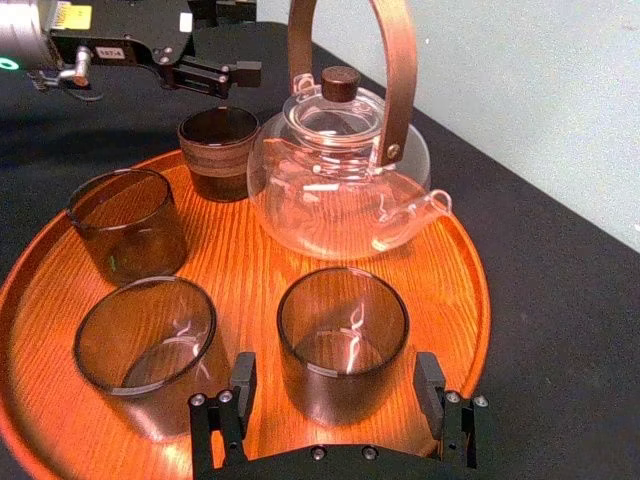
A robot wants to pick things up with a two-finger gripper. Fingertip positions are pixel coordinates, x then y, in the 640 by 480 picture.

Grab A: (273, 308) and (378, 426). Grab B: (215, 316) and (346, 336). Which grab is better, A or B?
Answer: A

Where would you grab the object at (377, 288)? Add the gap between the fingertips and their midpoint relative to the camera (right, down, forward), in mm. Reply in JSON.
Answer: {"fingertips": [[262, 336], [419, 354]], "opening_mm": 88, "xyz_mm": [10, 55, 219]}

